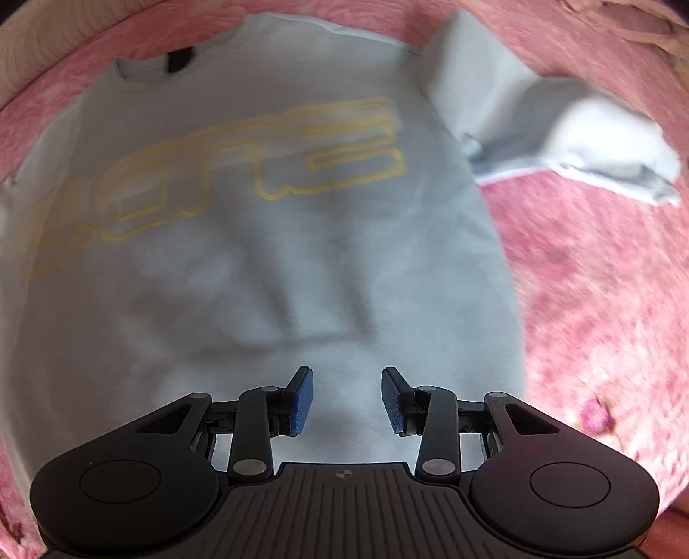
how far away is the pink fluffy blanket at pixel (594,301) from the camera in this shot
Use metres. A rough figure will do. 0.19
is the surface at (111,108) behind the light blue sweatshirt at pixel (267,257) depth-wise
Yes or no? yes
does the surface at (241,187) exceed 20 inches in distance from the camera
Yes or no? no
